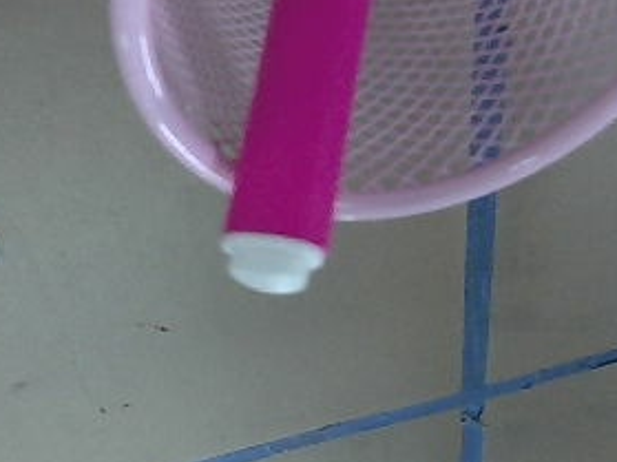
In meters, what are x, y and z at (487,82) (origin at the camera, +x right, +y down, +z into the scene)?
(0.031, -0.026, 0.184)

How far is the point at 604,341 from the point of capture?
41.7 cm

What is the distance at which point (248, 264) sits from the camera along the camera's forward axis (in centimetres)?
14.7

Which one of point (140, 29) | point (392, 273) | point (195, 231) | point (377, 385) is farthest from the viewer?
point (377, 385)

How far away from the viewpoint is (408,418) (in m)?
0.42

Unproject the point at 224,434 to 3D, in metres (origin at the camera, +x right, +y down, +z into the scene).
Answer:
(-0.032, 0.078, 0.395)

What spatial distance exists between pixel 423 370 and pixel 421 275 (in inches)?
2.29

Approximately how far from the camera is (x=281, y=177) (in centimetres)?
14.3

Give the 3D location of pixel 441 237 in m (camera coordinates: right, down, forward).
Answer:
(0.043, 0.002, 0.342)

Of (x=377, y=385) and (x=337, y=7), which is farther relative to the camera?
(x=377, y=385)

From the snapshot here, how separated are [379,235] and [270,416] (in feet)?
0.33

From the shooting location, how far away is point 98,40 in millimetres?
250

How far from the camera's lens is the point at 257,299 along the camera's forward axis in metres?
0.34

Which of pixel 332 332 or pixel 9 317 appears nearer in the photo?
pixel 9 317

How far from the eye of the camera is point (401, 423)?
42.3cm

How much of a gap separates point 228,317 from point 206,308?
0.033ft

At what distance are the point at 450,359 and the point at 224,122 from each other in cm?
25.1

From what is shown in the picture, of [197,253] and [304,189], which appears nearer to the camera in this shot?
[304,189]

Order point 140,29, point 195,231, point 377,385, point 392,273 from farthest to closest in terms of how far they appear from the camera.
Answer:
point 377,385, point 392,273, point 195,231, point 140,29

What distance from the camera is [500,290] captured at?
37.3 centimetres

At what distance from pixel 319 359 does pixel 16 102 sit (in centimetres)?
16.3

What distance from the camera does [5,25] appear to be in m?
0.24

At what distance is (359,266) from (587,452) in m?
0.20
